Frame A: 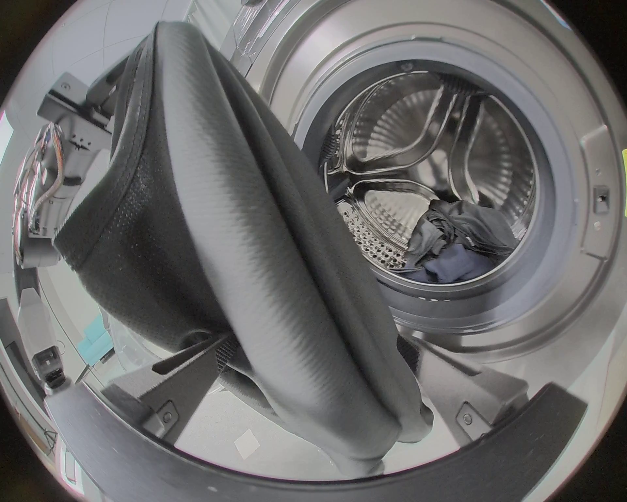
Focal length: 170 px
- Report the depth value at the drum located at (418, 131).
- 0.285 meters
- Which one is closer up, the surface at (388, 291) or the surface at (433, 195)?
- The surface at (388, 291)
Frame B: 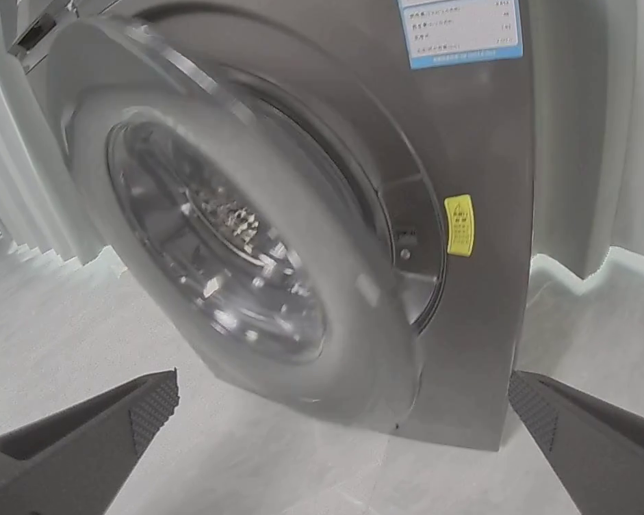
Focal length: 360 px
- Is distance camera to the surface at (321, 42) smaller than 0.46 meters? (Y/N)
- Y
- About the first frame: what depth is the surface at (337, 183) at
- 0.451 meters
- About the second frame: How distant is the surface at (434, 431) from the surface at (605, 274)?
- 0.571 meters
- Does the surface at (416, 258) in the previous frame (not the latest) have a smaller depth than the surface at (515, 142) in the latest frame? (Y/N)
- N
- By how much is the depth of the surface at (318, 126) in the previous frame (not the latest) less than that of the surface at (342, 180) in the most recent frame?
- 0.109 meters
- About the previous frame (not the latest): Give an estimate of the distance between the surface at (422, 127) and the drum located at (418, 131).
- 0.011 meters
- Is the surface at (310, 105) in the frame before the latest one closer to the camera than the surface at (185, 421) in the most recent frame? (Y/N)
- Y
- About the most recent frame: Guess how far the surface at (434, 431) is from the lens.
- 0.519 meters
